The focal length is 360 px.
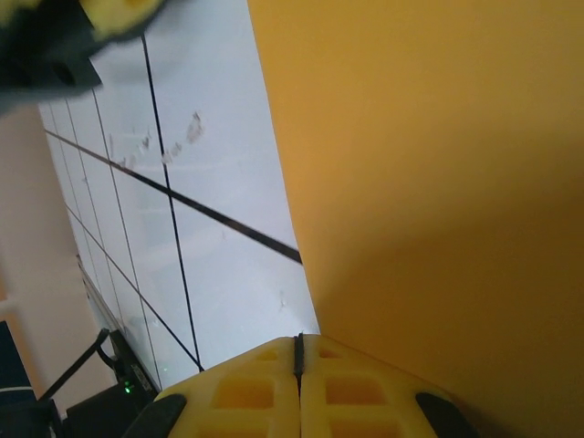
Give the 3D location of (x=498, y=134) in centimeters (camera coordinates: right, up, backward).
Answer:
(3.0, 1.3, -5.2)

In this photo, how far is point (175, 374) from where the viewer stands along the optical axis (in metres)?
0.25

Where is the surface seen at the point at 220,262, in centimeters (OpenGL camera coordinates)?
(-2.8, -1.5, -13.9)

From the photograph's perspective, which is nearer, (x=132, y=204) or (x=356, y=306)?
(x=356, y=306)

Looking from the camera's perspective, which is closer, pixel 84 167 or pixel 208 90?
pixel 208 90

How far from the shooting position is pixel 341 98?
7.2 centimetres

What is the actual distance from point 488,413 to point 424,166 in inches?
1.86

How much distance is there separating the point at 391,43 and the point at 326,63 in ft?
0.05

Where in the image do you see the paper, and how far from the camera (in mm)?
[438, 182], 61 mm

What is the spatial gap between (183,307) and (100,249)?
0.715 feet

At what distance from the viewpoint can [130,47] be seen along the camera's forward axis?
15.2 centimetres

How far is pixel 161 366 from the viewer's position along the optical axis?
0.917 ft

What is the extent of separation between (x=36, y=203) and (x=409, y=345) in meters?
0.57

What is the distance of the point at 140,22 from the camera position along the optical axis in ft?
0.31

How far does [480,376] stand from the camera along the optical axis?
2.56 inches

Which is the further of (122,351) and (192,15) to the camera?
(122,351)

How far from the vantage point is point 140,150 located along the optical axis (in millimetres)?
179

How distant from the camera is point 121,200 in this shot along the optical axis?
0.775 ft
